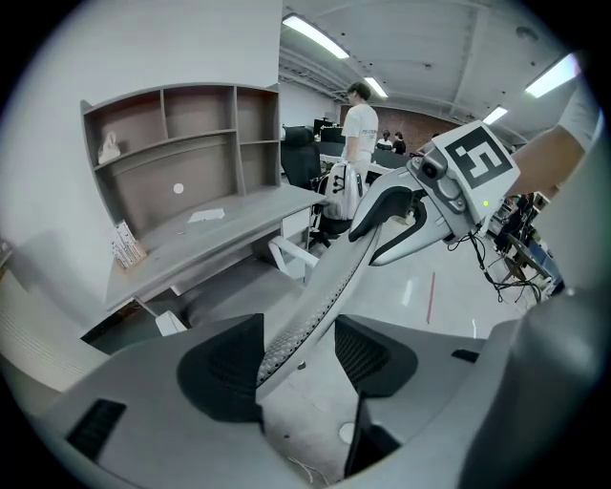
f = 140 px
Question: Which one is closer up, the spot at pixel [402, 124] or the spot at pixel [205, 261]?
Answer: spot at pixel [205, 261]

Question: From the camera, how far is the spot at pixel [360, 300] (centimetres)? Number only.
Answer: 106.7

Question: Camera-to-spot at pixel [301, 184] range (centimetres)? Number only.
Answer: 119.5

Question: The spot at pixel [360, 300] and the spot at pixel [301, 184]: distance (centimetres)? Number only.
Answer: 108.9

